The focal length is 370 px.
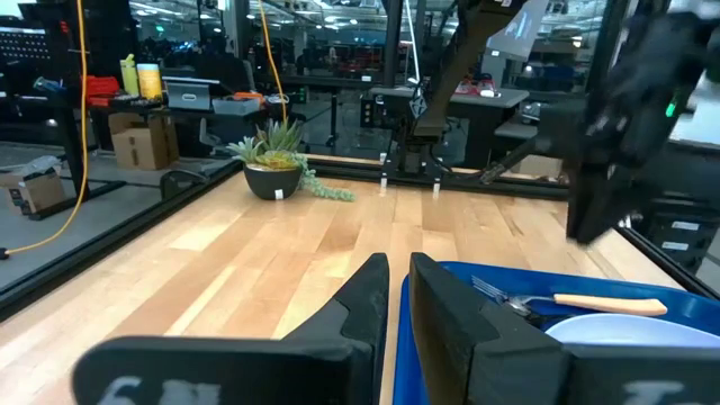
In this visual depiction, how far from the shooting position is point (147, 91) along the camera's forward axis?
6.680ft

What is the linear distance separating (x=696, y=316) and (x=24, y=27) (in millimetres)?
2695

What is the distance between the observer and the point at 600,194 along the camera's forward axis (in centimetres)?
34.2

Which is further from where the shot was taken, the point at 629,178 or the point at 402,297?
the point at 402,297

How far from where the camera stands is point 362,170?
30.79 inches

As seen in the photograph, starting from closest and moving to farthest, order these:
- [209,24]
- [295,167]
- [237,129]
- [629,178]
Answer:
[629,178], [295,167], [237,129], [209,24]

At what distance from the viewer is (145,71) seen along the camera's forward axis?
200.1 cm

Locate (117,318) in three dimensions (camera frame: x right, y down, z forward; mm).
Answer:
(-239, 110, 350)

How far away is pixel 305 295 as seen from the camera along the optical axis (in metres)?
0.405

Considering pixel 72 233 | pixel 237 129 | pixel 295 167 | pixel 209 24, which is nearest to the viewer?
pixel 295 167

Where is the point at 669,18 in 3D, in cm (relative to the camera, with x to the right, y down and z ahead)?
(25.9, -15.8, 30.4)

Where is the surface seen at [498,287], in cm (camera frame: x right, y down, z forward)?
(16.2, 9.8, 43.4)

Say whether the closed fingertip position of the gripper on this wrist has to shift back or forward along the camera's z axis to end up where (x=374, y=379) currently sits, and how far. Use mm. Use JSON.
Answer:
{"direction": "back", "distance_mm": 52}

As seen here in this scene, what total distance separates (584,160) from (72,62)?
7.962 feet

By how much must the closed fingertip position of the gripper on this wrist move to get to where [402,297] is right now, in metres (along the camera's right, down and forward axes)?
(0.033, 0.083, 0.295)

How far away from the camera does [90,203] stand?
2.525 metres

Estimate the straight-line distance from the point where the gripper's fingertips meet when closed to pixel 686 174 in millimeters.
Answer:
278

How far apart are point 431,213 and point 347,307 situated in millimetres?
594

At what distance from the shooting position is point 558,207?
2.350 feet

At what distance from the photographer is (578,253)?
1.764 ft

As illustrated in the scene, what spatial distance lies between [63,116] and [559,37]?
377.8cm

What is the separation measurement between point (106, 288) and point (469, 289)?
440 millimetres

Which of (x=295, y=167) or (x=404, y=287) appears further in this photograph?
(x=295, y=167)

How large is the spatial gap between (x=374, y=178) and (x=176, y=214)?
388mm

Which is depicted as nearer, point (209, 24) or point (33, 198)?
point (33, 198)

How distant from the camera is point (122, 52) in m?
2.813

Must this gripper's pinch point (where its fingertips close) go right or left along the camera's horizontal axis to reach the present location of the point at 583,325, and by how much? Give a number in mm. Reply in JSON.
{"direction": "right", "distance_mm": 188}
